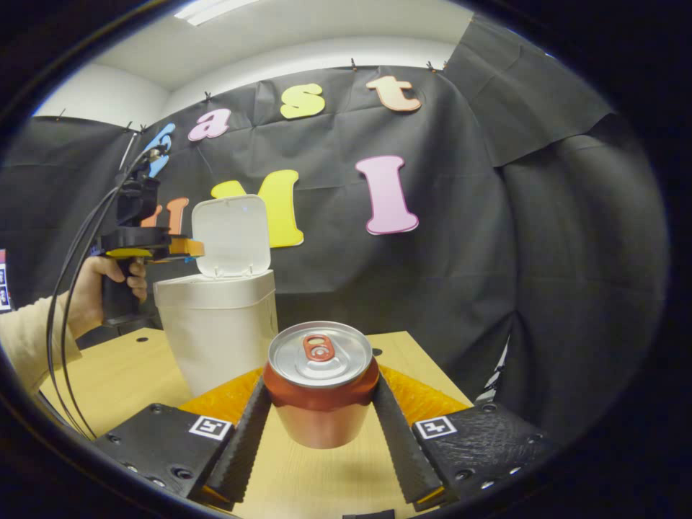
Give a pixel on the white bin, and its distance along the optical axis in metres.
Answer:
(221, 331), 0.305 metres

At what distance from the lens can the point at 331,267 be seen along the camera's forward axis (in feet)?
2.389

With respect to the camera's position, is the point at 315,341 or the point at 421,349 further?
the point at 421,349

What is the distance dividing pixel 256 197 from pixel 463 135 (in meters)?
0.768

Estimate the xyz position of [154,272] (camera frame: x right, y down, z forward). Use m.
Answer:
(-0.820, 0.058, 0.741)

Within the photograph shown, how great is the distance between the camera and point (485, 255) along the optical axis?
67.0 centimetres

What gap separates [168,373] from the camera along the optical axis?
0.415 meters

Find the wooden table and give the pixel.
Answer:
(135,375)

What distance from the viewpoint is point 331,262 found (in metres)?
0.728

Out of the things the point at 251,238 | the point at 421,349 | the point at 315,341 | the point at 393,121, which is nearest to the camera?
the point at 315,341

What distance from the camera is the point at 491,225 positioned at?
66.0 cm

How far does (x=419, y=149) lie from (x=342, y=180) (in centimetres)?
30.3

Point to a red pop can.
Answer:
(320,404)

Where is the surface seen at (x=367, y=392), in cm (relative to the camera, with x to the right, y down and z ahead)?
(1.3, 7.8, 10.2)

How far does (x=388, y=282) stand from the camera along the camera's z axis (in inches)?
28.52

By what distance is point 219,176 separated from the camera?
770 mm

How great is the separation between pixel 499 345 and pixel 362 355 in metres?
0.870

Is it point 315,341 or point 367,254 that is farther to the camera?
point 367,254

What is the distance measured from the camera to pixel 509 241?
65.1 cm

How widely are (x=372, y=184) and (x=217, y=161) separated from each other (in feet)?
2.128
